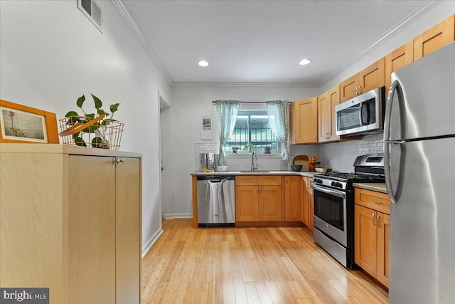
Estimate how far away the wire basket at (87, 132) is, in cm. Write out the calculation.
Edge pixels: (58, 126), (122, 134)
Physical size ≈ 35.1 cm
Apparent size = sqrt((122 - 58)^2 + (134 - 126)^2) = 64 px
Focal length ≈ 220 px
Distance from the camera = focal length * physical size / apparent size = 220 * 35.1 / 64 = 120.7 cm
